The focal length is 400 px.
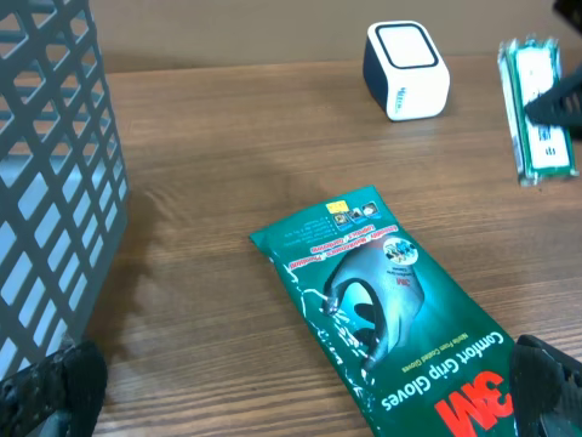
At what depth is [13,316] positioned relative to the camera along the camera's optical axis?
19.9 centimetres

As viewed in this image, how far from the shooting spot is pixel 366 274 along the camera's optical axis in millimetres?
328

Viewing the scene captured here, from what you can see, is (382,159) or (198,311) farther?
(382,159)

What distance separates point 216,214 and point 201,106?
210mm

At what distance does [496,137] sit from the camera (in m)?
0.50

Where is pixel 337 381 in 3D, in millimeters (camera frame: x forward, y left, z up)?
(283, -34, -118)

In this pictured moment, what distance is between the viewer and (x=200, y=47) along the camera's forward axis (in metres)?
0.61

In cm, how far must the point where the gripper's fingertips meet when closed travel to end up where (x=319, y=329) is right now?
20.8

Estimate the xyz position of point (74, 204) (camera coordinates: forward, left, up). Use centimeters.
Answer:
(25.3, 13.6, 0.9)

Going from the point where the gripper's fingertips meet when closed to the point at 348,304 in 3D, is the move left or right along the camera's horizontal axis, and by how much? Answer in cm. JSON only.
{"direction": "right", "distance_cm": 4.2}

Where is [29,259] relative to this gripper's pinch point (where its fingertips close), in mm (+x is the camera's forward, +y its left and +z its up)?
(115, 140, 13)

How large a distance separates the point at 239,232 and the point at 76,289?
0.492 ft

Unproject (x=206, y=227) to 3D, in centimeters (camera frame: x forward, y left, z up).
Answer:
(38.7, 8.1, -0.9)

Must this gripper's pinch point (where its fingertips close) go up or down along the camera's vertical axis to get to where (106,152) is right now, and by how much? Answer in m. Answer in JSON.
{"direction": "up", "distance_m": 0.084}

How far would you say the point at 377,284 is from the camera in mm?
321

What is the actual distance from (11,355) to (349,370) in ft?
0.65

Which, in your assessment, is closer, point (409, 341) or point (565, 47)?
point (409, 341)

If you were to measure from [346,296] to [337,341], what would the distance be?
0.126 feet

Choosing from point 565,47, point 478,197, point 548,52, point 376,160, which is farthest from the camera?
point 565,47

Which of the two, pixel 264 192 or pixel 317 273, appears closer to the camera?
pixel 317 273

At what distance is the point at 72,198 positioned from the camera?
25.1 centimetres

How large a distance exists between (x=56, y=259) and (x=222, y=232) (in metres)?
0.15

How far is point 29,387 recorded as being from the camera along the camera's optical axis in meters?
0.07

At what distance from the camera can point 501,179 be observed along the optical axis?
44.4cm

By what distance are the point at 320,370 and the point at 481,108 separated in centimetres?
45.6

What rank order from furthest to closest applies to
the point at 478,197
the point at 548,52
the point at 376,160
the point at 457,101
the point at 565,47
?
the point at 565,47 → the point at 457,101 → the point at 376,160 → the point at 478,197 → the point at 548,52

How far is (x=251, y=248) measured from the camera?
0.37 meters
